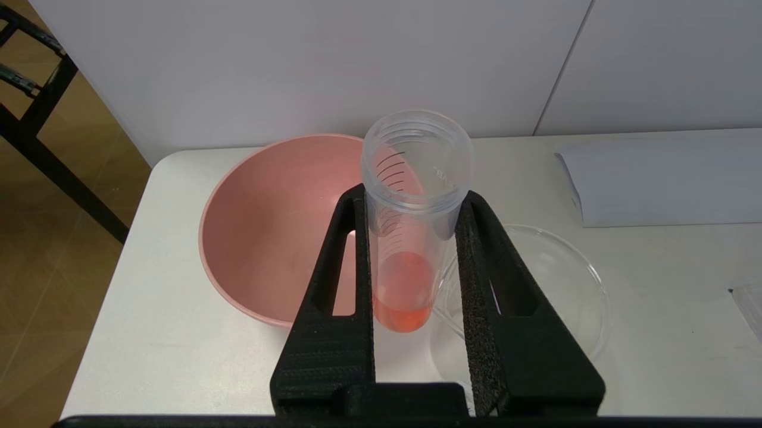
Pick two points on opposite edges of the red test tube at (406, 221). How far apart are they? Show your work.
True span ≈ 2.7 cm
Endpoints: (368, 218), (455, 225)
Span in pixels = √((455 - 368)² + (225 - 218)²) = 87 px
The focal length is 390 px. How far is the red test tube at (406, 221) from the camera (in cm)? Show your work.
Depth = focal length · true span / span in pixels = 390 · 2.7 / 87 = 12.1 cm
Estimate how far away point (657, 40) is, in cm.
31.8
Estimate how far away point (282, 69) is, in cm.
31.9
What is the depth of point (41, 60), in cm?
164.1
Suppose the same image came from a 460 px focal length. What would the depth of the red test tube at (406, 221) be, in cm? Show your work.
Depth = focal length · true span / span in pixels = 460 · 2.7 / 87 = 14.3 cm
